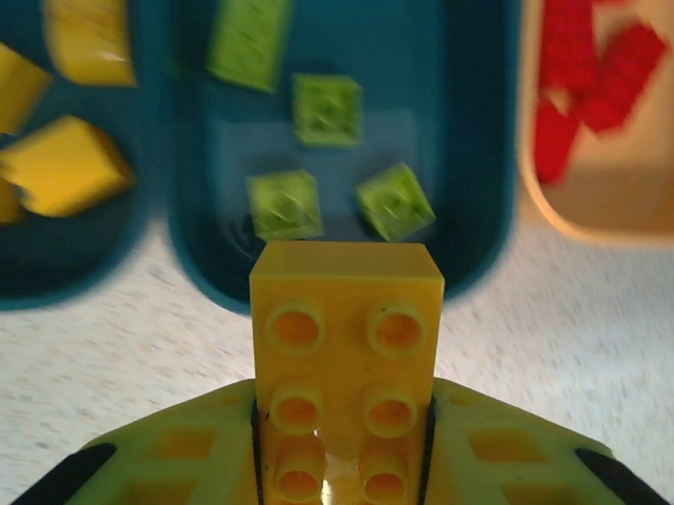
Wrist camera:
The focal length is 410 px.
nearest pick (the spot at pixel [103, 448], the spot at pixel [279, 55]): The spot at pixel [103, 448].
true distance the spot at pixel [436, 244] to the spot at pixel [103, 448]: 206 millimetres.
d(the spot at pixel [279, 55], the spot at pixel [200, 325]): 164 millimetres.
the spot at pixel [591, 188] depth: 275 millimetres.
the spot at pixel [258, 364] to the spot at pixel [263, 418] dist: 11 millimetres.
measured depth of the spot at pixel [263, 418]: 76 millimetres.
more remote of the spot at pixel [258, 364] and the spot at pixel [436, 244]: The spot at pixel [436, 244].
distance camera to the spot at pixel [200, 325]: 240 millimetres.
